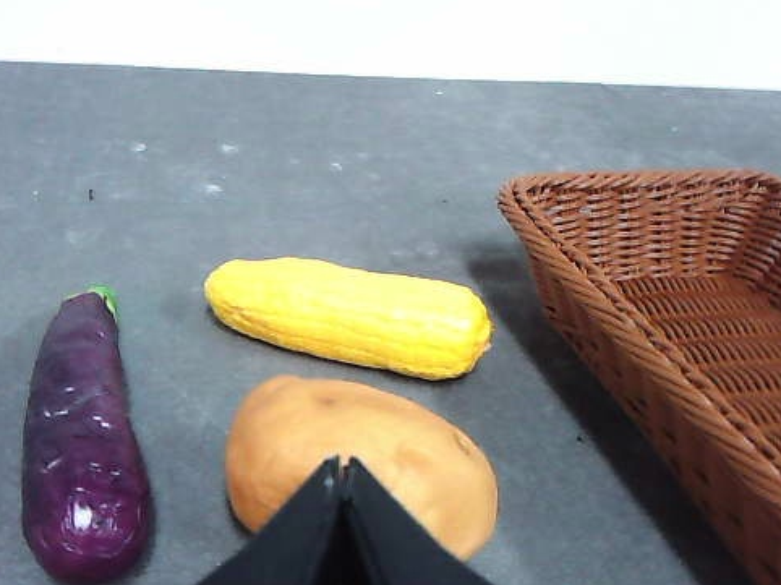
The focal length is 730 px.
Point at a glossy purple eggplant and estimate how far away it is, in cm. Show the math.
Pixel: (83, 448)
Endpoints: (23, 439), (136, 439)
Size in pixels = 136 - 23 = 113 px
Real size ≈ 3.7 cm
Depth = focal length * real size / size in pixels = 730 * 3.7 / 113 = 23.9 cm
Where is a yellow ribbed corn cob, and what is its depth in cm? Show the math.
Pixel: (349, 316)
Endpoints: (205, 284), (491, 341)
Size in pixels = sqrt((491 - 205)^2 + (341 - 284)^2) = 292 px
Real size ≈ 13.7 cm
Depth = focal length * real size / size in pixels = 730 * 13.7 / 292 = 34.2 cm
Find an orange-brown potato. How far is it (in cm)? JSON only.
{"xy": [402, 449], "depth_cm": 22.8}
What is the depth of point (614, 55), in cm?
79.9
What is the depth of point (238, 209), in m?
0.474
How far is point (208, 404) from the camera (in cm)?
31.8
